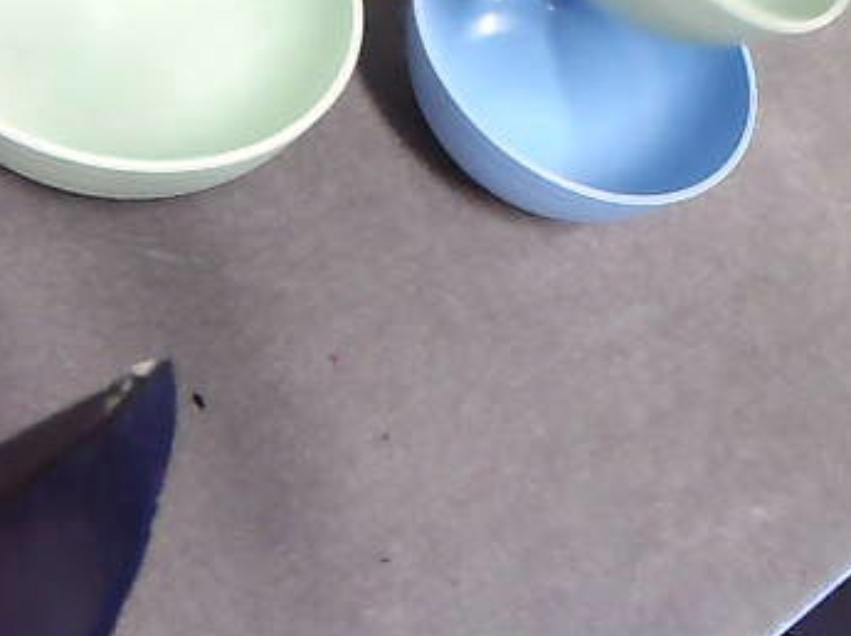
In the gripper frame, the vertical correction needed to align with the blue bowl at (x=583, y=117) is 6 cm down.
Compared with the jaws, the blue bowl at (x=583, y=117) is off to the right.
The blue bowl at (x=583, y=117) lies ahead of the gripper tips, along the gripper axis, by 30 cm.
